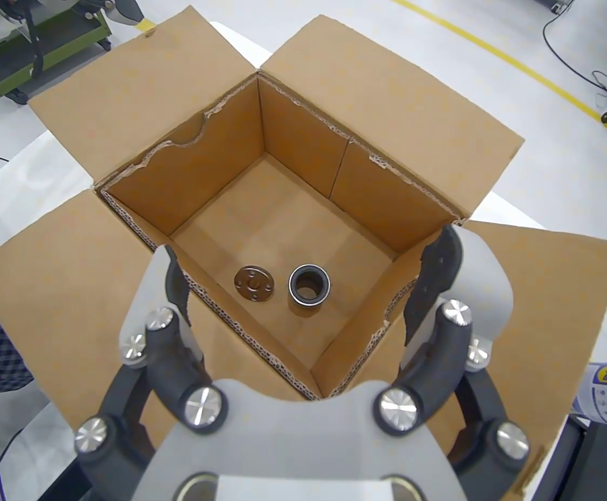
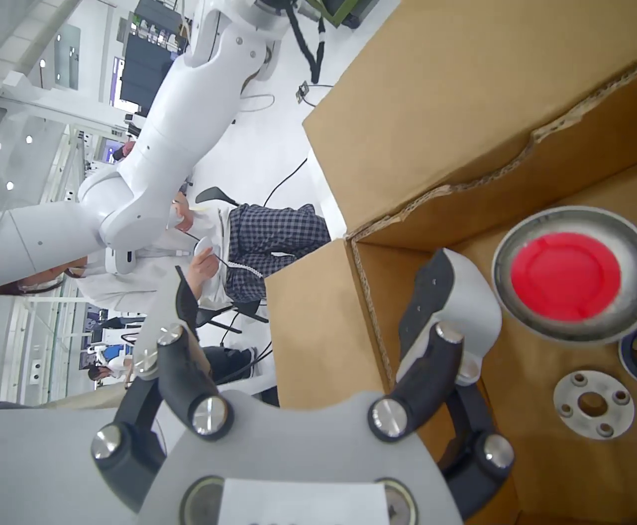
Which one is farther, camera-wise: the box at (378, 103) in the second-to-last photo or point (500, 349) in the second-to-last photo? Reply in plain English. The farther one is the box at (378, 103) in the second-to-last photo.
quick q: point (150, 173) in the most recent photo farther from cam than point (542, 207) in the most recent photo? yes
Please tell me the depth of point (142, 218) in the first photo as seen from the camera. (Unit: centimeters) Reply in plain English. The depth is 32.3 centimetres.
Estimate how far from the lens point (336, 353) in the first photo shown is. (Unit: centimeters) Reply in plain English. About 30.2 centimetres from the camera.
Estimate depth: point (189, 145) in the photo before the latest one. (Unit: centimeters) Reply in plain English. 30.2 centimetres from the camera.
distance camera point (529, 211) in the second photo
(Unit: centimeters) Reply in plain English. Its depth is about 21.6 centimetres.
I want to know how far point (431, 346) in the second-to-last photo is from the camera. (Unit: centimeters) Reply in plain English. Point (431, 346) in the second-to-last photo sits about 7.3 centimetres away.
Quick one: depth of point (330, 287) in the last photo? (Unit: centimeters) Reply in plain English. Roughly 22.0 centimetres.
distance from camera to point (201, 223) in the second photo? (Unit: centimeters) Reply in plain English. 84.0 centimetres.
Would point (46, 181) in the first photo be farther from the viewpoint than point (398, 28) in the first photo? no
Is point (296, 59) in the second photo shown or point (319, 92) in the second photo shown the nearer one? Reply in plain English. That's point (319, 92) in the second photo shown.
